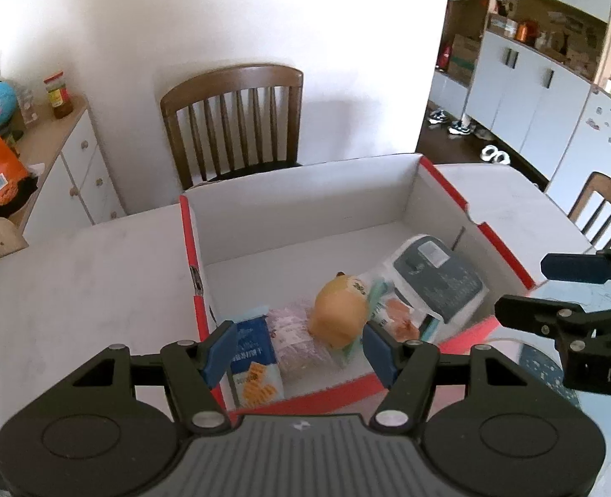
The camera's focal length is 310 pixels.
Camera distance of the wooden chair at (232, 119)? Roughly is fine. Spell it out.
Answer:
ninety-three centimetres
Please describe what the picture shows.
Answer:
The picture shows an open box holding several packets and a rounded item on a table, with a black gripper in the foreground and a wooden chair and cabinets in the background.
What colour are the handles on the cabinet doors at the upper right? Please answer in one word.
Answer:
Black
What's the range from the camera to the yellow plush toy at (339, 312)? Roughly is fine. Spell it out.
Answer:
twenty-five centimetres
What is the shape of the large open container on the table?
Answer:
The open container is rectangular.
